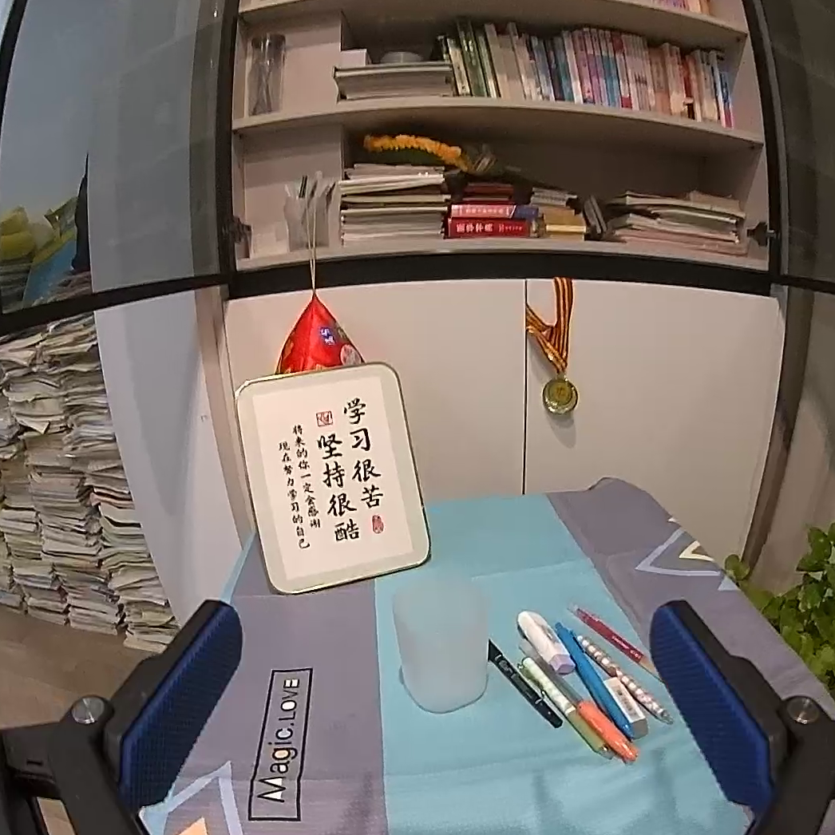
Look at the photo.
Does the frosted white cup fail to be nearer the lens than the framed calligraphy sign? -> no
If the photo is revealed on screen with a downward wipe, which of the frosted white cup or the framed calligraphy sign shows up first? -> the framed calligraphy sign
